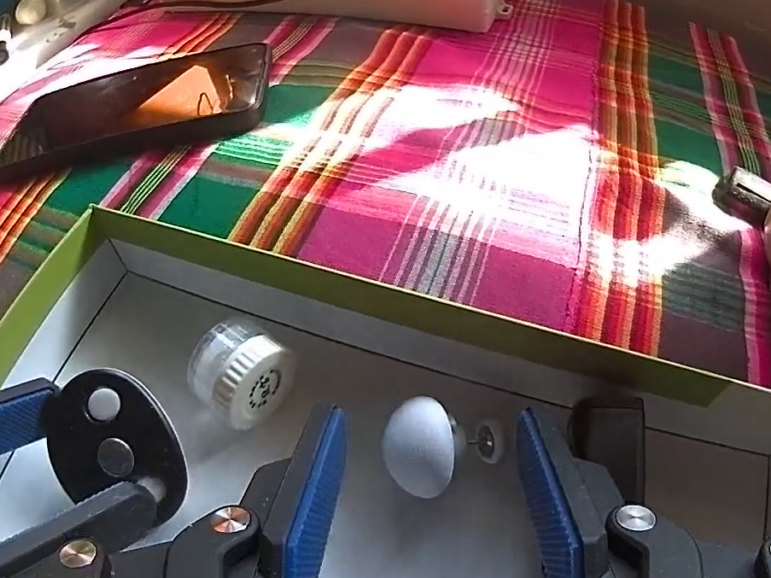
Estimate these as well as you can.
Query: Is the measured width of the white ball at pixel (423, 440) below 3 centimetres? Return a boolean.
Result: true
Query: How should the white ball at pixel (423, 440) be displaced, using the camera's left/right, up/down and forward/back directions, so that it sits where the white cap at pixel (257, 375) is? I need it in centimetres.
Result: 4.3 centimetres left, 1.4 centimetres up, 0.9 centimetres forward
